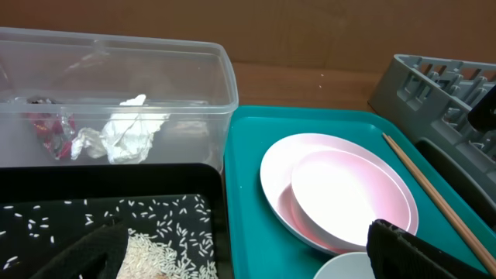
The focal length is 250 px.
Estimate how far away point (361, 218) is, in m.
0.292
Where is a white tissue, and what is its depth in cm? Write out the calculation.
Pixel: (122, 140)
Edge pixels: (75, 138), (153, 138)
Size in the image = 153 - 75 = 78 px
Physical size ≈ 7.3 cm
Depth = focal length × physical size / size in the image = 250 × 7.3 / 78 = 23.4 cm
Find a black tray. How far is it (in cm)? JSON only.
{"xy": [43, 184], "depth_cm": 24.3}
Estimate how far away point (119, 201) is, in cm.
26.6
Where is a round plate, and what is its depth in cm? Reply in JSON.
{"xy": [300, 144], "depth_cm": 36.0}
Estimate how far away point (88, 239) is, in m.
0.073
